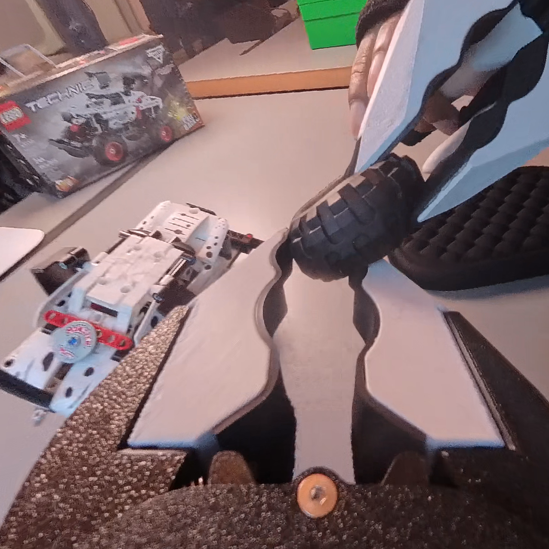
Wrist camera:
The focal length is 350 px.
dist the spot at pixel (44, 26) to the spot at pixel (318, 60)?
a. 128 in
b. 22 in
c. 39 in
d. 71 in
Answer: d.
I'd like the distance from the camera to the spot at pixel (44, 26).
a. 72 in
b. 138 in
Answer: a.
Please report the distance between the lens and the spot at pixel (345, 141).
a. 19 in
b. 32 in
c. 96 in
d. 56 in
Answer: a.
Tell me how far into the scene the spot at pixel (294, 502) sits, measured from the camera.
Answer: 2 in
